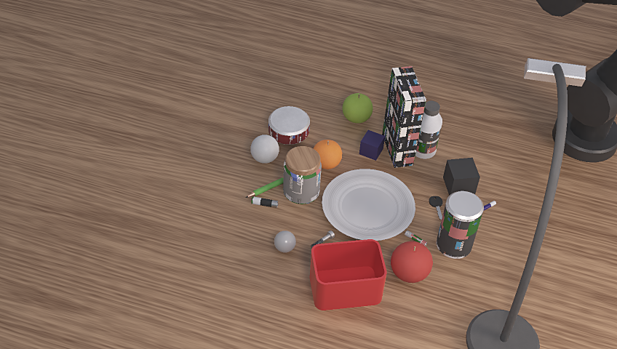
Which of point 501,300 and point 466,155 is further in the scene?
point 466,155

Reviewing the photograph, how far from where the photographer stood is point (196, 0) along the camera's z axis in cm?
203.3

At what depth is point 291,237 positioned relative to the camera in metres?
1.521

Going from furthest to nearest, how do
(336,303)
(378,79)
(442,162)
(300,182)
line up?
1. (378,79)
2. (442,162)
3. (300,182)
4. (336,303)

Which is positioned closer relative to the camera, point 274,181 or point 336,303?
point 336,303

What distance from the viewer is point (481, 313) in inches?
57.29

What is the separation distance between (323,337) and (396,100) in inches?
18.87

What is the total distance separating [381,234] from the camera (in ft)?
5.128

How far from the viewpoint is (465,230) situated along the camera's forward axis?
1480 millimetres

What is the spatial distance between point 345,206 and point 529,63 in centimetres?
46.9

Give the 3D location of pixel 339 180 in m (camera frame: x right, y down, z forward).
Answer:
(0.060, 0.012, 1.647)

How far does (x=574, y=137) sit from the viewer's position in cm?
172.1

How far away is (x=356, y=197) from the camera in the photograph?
1.632 meters

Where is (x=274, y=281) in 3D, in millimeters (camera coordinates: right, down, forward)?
(-60, 191, 1499)

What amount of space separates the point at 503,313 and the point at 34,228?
0.858 meters

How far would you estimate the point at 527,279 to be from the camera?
51.03 inches

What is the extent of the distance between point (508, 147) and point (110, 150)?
2.664ft

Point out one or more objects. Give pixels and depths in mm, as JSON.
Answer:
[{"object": "can", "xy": [289, 125], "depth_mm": 1712}, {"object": "battery", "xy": [264, 202], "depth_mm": 1604}]
